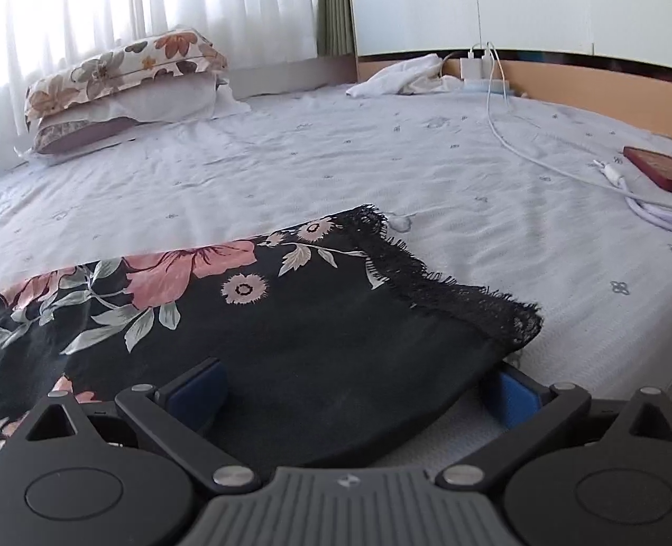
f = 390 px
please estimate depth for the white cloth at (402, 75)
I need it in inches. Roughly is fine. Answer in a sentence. Looking through the camera, the white cloth at (402, 75) is about 40 in away.
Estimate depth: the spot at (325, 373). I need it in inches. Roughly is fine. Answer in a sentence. The distance from the camera to the spot at (325, 373) comes out to 6 in.
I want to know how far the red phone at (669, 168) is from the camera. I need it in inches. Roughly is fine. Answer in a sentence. From the lens, the red phone at (669, 168) is about 12 in away.
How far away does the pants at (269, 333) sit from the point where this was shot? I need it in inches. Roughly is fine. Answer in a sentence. Along the camera's viewing axis, the pants at (269, 333) are 7 in out.
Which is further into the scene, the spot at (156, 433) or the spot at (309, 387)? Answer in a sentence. Of the pair the spot at (156, 433) and the spot at (309, 387), the one farther out is the spot at (309, 387).
